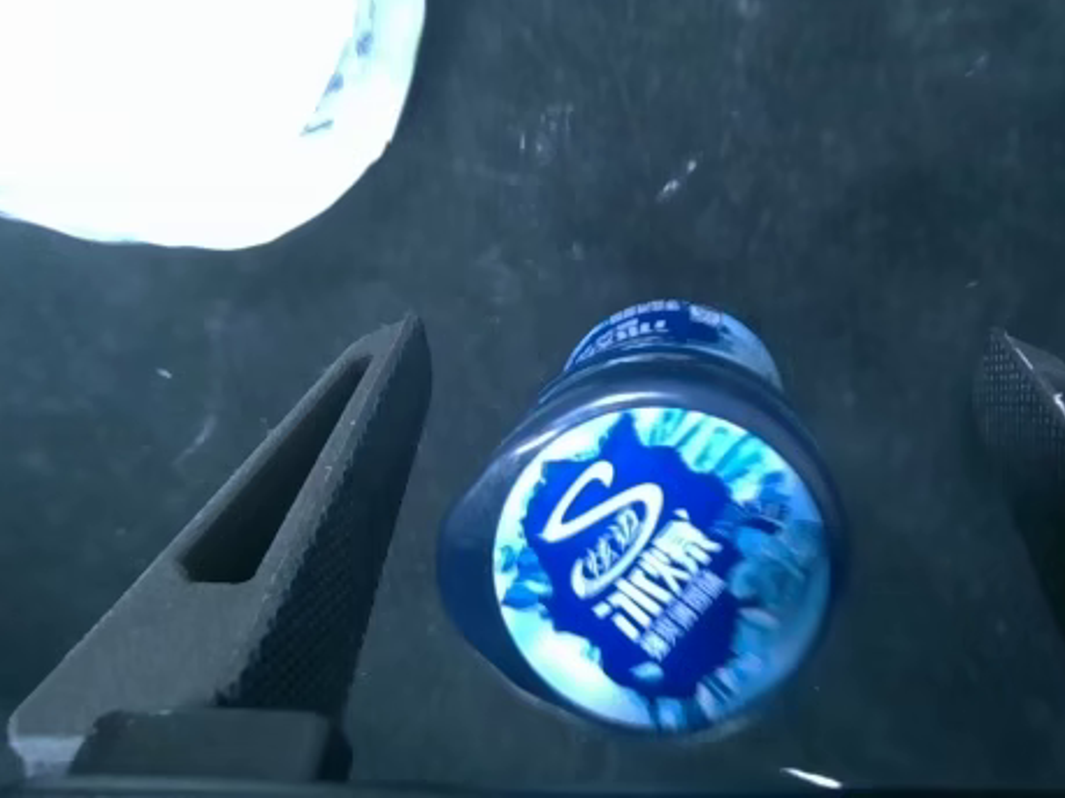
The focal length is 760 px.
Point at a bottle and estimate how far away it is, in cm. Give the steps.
Location: (636, 541)
Edge pixels: (523, 423), (812, 645)
Span in the image = sqrt((812 - 523)^2 + (645 - 423)^2) = 364 px
Physical span ≈ 4.4 cm
Distance = focal length * physical span / span in the image = 760 * 4.4 / 364 = 9.2 cm
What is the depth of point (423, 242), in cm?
16.2
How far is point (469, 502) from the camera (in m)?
0.09
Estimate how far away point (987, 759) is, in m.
0.18
